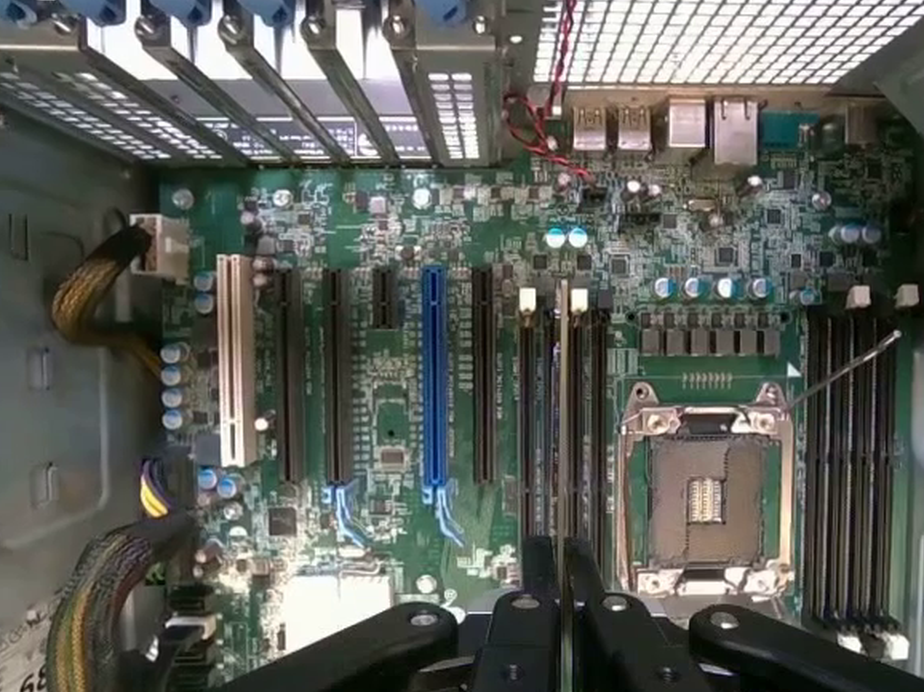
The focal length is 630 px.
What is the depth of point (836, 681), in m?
0.084
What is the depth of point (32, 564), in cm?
20.3
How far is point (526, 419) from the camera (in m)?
0.268
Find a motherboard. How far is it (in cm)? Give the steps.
Position in the image: (430, 368)
Edges: (163, 419), (908, 366)
Apparent size = √((908 − 163)² + (419 − 366)²) = 747 px
True size ≈ 31.7 cm
Distance from the camera = focal length × true size / apparent size = 630 × 31.7 / 747 = 26.7 cm
